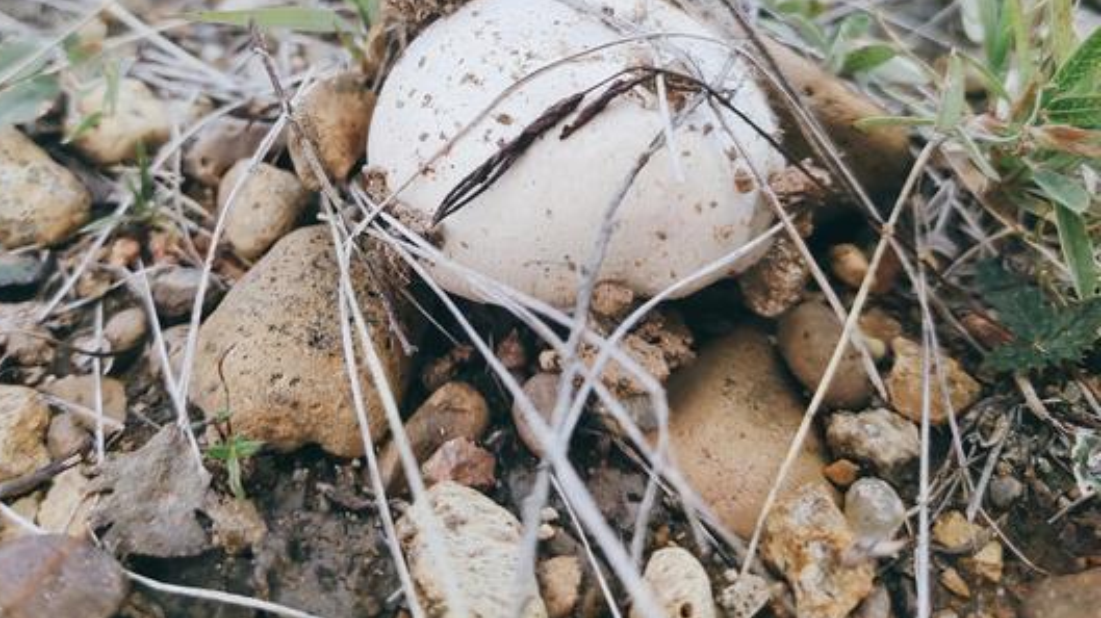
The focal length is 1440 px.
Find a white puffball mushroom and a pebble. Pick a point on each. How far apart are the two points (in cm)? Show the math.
White puffball mushroom: at (590, 163), depth ≈ 19.5 cm
Pebble: at (298, 348), depth ≈ 20.5 cm
Offset in the image plane ≈ 4.8 cm
Depth offset = 20.5 - 19.5 = 1.0 cm
Distance = √(offset in the image plane² + depth offset²) = √(4.8² + 1.0²) = 4.9 cm
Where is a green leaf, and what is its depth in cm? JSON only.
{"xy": [279, 19], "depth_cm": 23.1}
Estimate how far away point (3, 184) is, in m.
0.233
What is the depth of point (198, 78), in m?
0.260
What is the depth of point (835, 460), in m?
0.204
